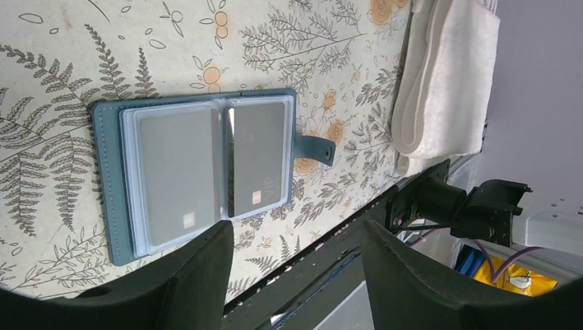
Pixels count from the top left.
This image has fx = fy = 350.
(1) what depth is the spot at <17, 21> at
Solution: 16.4 centimeters
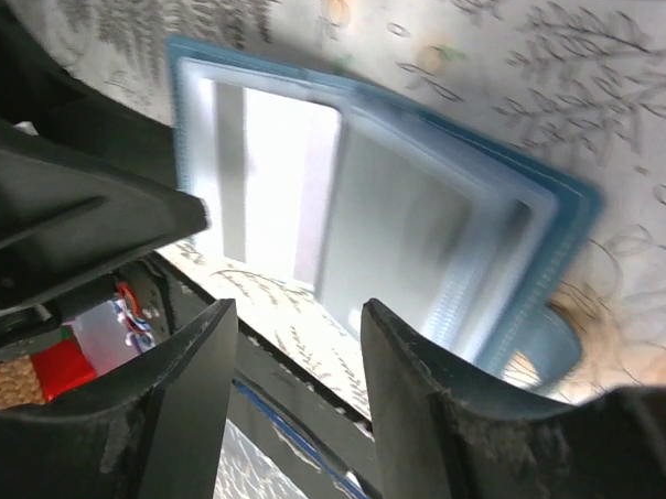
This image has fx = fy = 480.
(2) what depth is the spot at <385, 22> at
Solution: 14.5 centimeters
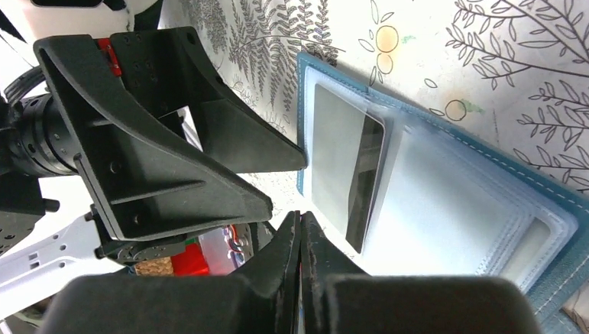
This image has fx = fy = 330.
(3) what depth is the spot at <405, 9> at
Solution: 12.7 centimeters
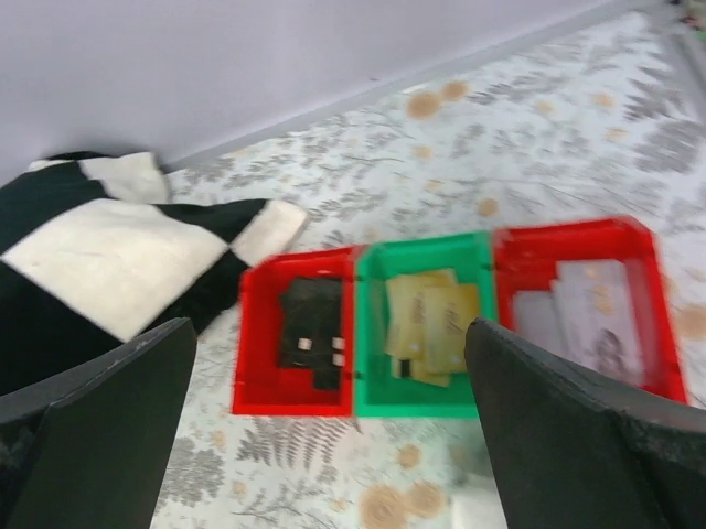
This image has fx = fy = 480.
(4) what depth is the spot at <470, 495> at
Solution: 38.2 centimeters
